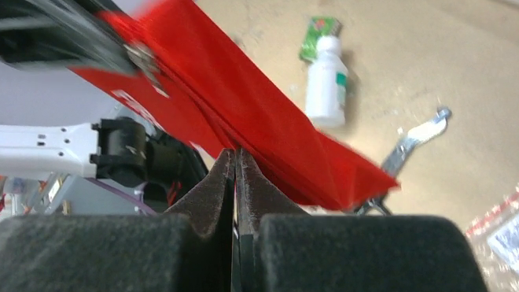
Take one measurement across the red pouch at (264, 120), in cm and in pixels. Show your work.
Real size ≈ 14.5 cm
Edges: (101, 14), (379, 194)
Apparent size = √((379 - 101)² + (194 - 14)²) = 331 px
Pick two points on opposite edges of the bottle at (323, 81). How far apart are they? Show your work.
Real size ≈ 4.1 cm
Edges: (307, 80), (345, 83)
Apparent size = √((345 - 307)² + (83 - 80)²) = 38 px
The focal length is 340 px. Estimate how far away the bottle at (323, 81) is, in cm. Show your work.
Depth = focal length × real size / apparent size = 340 × 4.1 / 38 = 36.7 cm
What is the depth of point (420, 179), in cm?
32.5
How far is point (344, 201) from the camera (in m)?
0.151
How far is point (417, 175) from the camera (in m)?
0.328
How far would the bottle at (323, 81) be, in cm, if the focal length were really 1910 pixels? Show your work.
Depth = focal length × real size / apparent size = 1910 × 4.1 / 38 = 206.1 cm
